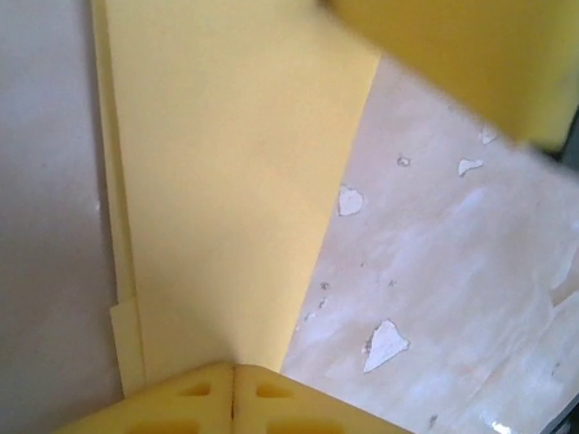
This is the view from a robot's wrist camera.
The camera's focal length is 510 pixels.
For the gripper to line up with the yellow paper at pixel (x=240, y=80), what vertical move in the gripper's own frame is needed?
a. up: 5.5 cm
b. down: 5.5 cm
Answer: a. up: 5.5 cm
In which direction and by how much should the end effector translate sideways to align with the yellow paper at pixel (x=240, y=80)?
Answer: right: 0.1 cm
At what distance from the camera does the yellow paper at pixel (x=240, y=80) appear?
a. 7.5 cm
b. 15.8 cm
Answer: a. 7.5 cm
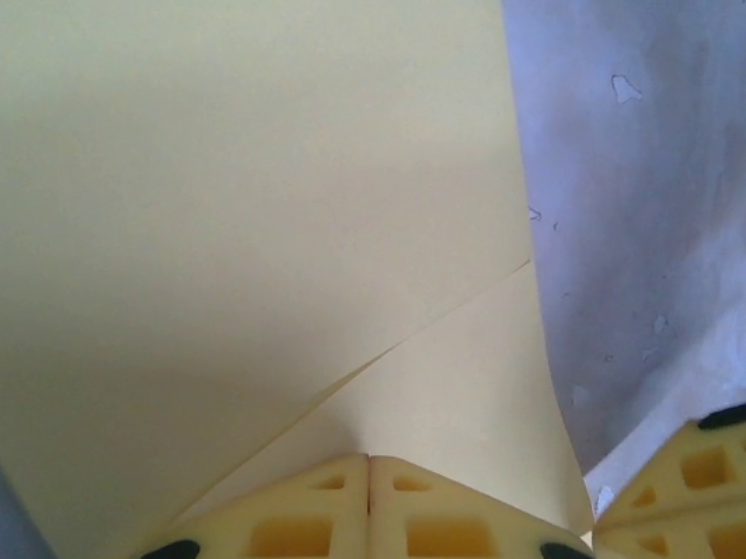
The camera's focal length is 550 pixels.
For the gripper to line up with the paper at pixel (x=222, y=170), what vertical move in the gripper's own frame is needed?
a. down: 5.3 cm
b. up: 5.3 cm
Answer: b. up: 5.3 cm
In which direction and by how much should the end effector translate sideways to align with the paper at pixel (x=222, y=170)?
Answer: left: 2.0 cm
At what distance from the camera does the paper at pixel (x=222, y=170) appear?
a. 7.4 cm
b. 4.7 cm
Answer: a. 7.4 cm
